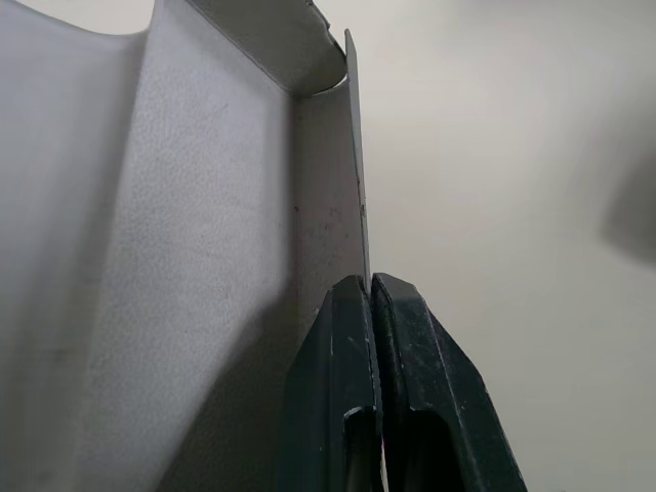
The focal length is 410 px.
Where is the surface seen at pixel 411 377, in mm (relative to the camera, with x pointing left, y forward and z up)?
(-12, 60, -19)

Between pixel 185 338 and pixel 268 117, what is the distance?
0.081m

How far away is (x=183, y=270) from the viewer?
0.298 feet

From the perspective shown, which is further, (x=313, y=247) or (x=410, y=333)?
(x=313, y=247)

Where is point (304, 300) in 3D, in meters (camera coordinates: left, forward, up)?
(0.006, 0.097, -0.013)

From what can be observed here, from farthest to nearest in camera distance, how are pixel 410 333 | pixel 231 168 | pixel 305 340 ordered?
pixel 231 168
pixel 305 340
pixel 410 333

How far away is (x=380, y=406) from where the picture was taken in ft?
0.209

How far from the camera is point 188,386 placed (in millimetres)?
81

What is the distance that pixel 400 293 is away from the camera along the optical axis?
0.255ft

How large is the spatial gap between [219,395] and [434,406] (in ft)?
0.157

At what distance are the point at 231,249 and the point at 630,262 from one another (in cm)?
12.2

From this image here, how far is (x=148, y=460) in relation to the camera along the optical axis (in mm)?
72

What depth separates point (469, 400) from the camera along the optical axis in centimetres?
5.9

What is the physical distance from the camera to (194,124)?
113 millimetres

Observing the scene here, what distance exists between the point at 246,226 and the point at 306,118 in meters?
0.040

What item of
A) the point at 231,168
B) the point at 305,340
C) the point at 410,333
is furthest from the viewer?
the point at 231,168

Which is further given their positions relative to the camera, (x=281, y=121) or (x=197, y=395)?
(x=281, y=121)

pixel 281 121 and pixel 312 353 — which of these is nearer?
pixel 312 353

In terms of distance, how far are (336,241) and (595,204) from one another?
0.294 feet

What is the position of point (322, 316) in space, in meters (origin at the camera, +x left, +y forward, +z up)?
(0.001, 0.075, -0.013)

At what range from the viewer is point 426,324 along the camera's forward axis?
72mm

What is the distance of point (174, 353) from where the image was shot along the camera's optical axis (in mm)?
81

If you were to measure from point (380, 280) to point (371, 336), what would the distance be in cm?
1.6
